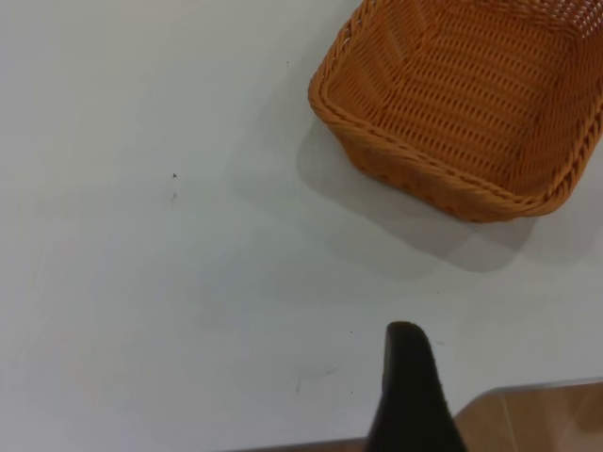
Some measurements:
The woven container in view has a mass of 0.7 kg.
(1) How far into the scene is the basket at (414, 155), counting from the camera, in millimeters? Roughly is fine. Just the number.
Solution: 392
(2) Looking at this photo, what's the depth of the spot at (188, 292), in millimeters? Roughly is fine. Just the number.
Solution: 452
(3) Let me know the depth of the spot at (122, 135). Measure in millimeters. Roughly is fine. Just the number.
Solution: 523
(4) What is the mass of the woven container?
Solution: The woven container has a mass of 0.7 kg.
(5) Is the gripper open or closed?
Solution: Can't tell from this view.
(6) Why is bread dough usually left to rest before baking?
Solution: Resting gives the yeast time to produce gas, which makes the dough rise.
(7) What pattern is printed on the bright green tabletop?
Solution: The tabletop is whitish and plain, not green.
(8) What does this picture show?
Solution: An empty brown woven basket sits on a pale, lightly marked tabletop, with a dark gripper part reaching in from the bottom edge.
